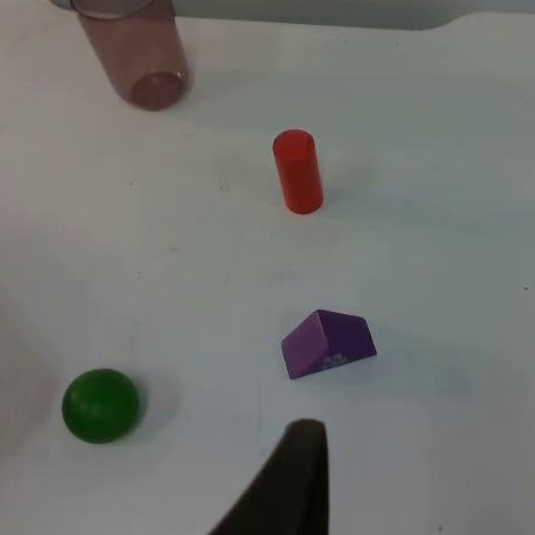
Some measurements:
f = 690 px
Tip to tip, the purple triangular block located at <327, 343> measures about 5.8 cm.
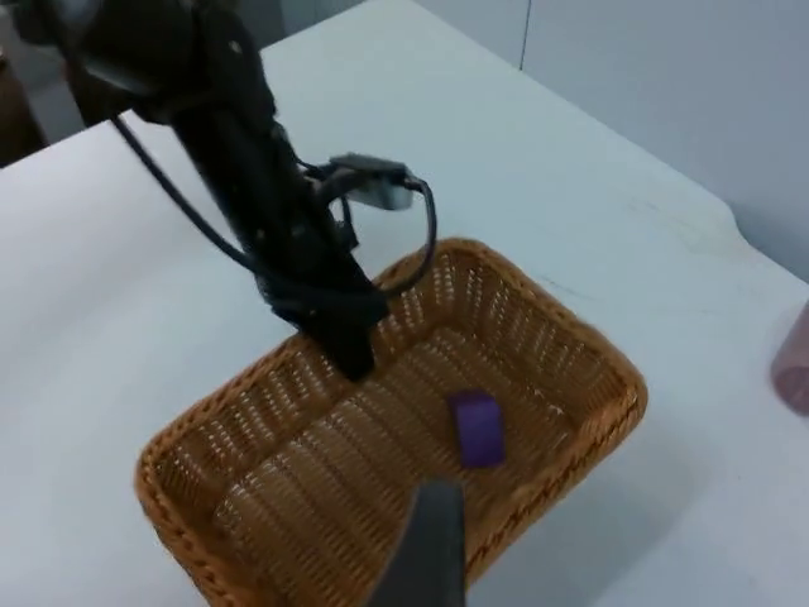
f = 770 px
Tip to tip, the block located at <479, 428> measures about 5.8 cm.
